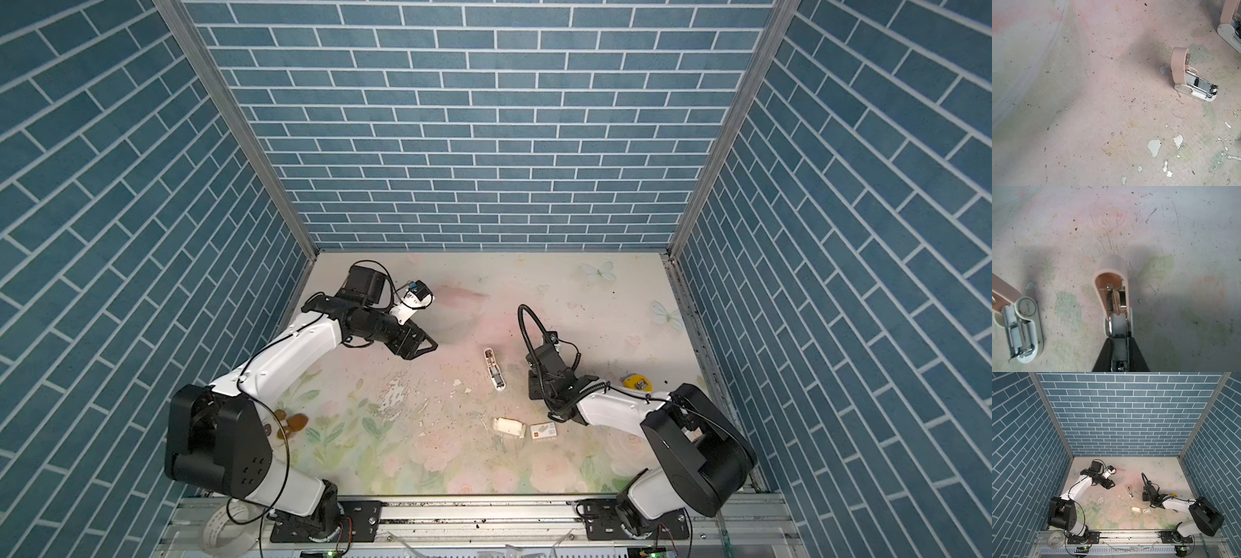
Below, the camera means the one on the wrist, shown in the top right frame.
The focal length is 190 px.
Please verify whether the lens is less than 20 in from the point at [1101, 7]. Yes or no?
Yes
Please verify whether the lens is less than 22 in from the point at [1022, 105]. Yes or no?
Yes
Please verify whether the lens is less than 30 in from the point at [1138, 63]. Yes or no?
Yes
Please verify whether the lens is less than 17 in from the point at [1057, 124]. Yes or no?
Yes
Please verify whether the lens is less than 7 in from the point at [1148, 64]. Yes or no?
No
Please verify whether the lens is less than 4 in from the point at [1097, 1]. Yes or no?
No
